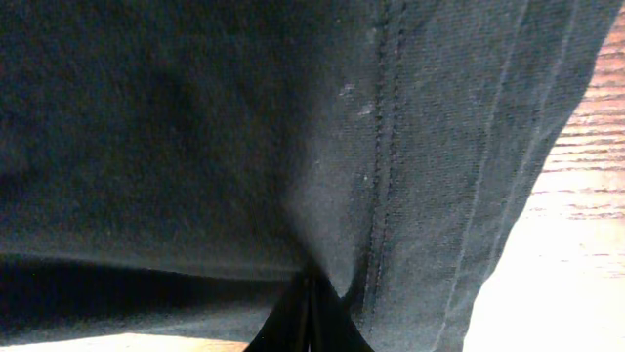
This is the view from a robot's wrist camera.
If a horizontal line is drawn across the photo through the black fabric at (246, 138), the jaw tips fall below it.
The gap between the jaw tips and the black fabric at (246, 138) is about 0.049 meters.
